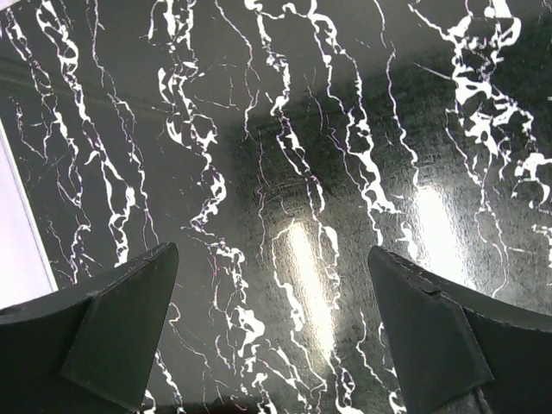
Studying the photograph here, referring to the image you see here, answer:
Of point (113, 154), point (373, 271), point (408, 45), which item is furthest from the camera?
point (113, 154)

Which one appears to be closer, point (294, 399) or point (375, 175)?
point (375, 175)

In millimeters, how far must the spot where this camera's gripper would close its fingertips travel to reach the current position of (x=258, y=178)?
195

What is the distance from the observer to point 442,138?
0.964 ft

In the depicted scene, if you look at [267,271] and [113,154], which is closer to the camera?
[267,271]

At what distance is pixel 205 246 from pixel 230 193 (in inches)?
2.54

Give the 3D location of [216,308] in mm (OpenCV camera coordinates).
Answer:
(-67, 108, 368)

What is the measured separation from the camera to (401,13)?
0.944 ft

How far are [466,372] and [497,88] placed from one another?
285 millimetres

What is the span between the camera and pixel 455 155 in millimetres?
293

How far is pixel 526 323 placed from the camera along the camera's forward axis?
0.219ft

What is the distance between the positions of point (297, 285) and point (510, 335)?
289mm

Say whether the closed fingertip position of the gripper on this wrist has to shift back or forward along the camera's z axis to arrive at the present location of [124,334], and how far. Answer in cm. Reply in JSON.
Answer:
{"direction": "back", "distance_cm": 5.0}

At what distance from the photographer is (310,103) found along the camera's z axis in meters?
0.32

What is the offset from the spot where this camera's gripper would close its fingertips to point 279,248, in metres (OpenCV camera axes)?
(0.004, 0.020, 0.193)

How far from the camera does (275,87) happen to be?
321 millimetres

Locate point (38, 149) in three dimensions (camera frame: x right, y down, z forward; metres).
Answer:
(-0.283, -0.072, 0.394)

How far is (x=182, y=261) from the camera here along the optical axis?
37.0cm

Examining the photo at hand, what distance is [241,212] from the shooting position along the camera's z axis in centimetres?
34.7

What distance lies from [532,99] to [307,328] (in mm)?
288

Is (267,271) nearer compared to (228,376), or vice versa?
(267,271)

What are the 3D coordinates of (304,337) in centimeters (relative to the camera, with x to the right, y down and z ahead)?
(2.8, 13.3, 35.0)

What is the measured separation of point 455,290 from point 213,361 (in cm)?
34.4

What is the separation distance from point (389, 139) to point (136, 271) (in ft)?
0.85

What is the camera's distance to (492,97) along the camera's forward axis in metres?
0.28

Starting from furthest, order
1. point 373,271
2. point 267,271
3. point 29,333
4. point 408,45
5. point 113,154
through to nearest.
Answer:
point 113,154, point 267,271, point 408,45, point 373,271, point 29,333

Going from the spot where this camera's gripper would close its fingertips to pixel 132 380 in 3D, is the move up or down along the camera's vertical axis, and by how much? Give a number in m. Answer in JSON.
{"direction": "down", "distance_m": 0.035}
